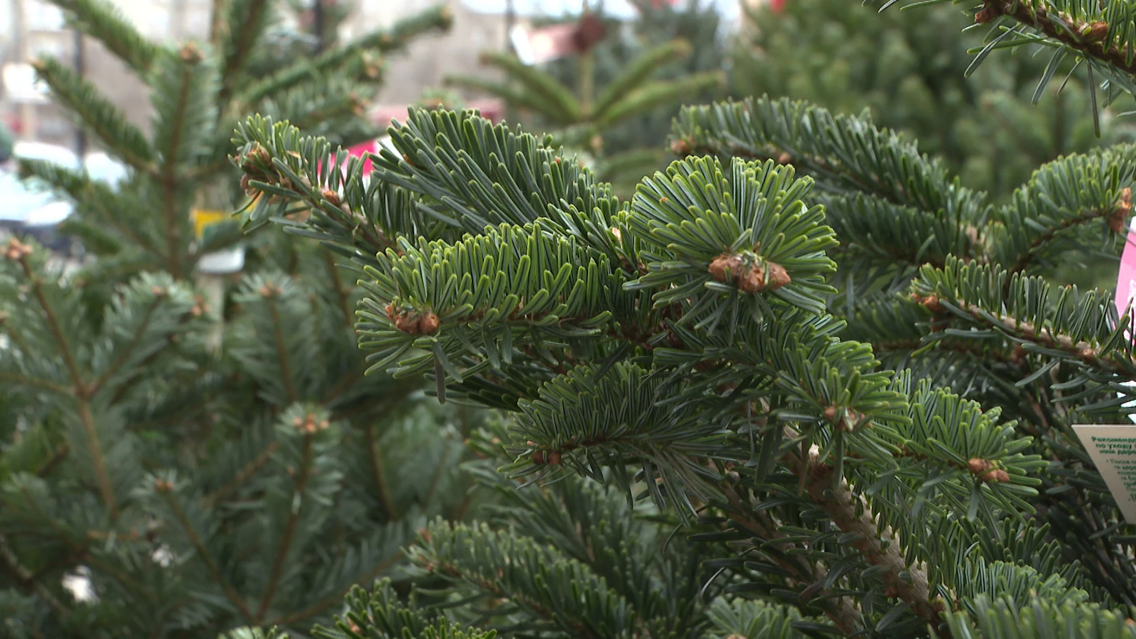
Report the depth value at the fir branch at (286, 530). (Unit: m)
1.26
